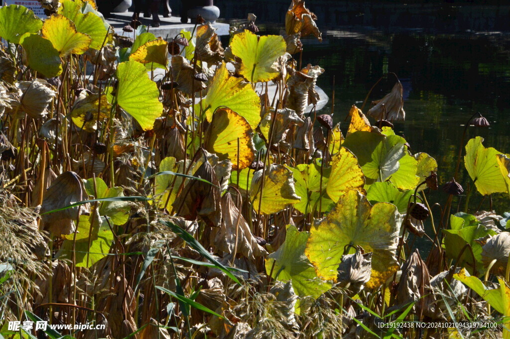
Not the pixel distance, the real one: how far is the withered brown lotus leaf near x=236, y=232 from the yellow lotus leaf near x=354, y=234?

0.54 meters

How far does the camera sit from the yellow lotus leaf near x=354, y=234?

4.09 meters

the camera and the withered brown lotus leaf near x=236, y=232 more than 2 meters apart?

yep

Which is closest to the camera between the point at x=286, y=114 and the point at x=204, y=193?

the point at x=204, y=193

